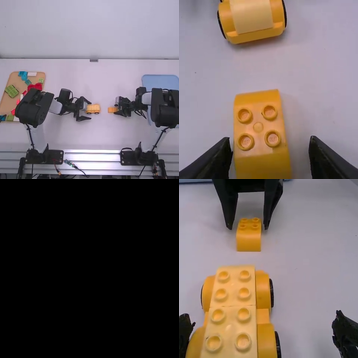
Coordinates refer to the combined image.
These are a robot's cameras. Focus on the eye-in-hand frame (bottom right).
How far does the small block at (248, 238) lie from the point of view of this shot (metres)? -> 0.184
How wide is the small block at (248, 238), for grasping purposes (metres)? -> 0.031
